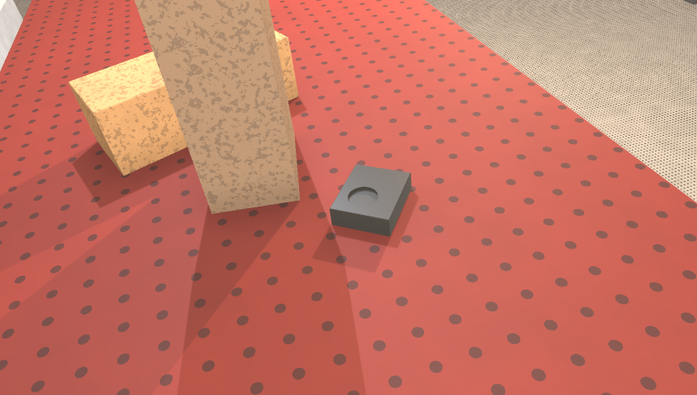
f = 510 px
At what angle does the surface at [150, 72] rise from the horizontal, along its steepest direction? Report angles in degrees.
0 degrees
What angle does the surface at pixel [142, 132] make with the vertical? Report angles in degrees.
0 degrees
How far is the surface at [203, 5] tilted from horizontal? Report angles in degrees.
90 degrees
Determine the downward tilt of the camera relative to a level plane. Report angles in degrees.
41 degrees
